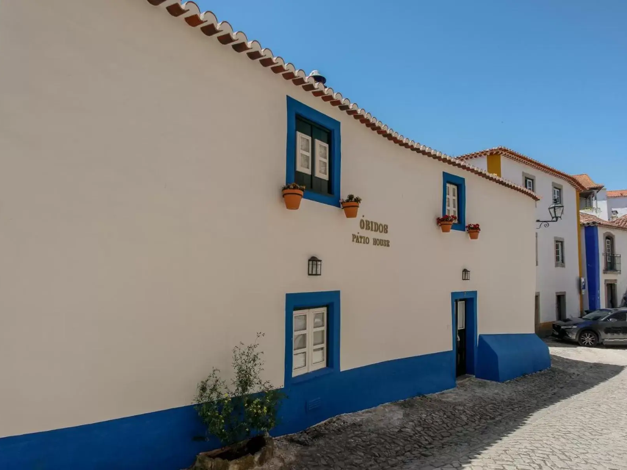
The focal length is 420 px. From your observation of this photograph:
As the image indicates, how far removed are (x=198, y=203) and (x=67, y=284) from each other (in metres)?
1.66

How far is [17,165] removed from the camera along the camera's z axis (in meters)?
3.75

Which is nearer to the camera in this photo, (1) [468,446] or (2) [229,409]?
(2) [229,409]

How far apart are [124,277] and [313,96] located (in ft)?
13.6

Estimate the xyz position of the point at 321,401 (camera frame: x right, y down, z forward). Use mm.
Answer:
(133, 2618, 6602)

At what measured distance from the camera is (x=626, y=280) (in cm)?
2514

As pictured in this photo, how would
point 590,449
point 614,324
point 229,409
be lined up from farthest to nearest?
point 614,324, point 590,449, point 229,409

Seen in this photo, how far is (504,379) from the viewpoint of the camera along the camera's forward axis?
10.7 metres

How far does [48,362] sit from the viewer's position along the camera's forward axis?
12.5ft

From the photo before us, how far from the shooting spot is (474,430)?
7.27m

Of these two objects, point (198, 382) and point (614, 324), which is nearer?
point (198, 382)

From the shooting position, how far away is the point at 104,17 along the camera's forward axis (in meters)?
4.35

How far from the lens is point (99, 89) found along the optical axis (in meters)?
4.30

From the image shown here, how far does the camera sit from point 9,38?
376cm

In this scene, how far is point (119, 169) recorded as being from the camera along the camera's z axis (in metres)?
4.39

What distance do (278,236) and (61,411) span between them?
325 centimetres

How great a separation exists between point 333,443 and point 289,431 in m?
0.64

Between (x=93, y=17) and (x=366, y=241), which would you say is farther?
(x=366, y=241)

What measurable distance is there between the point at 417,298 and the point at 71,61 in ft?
23.9

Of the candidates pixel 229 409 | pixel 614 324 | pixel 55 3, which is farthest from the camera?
pixel 614 324

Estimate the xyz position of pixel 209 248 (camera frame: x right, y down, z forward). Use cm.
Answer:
(-127, 16, 515)

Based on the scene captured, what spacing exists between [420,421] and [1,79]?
754cm

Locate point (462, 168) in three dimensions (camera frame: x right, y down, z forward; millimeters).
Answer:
(3700, -1647, 10413)
